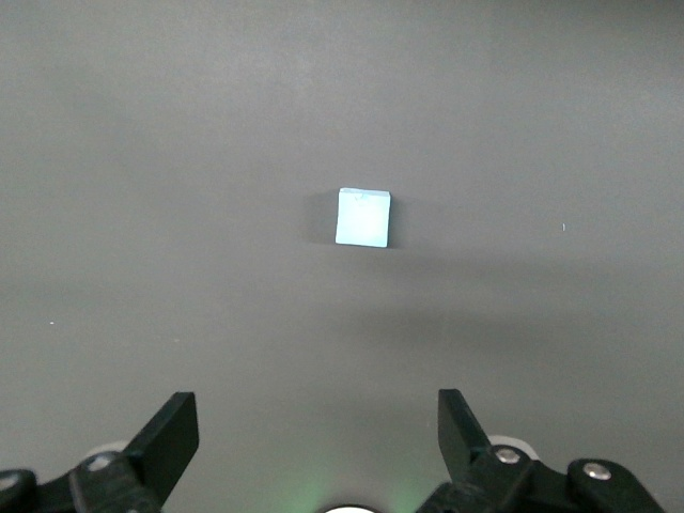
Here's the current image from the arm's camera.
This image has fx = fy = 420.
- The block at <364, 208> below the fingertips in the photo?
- no
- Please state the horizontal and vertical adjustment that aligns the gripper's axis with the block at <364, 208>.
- right by 1.3 inches, up by 3.7 inches
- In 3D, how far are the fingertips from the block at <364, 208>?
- 12.9 inches
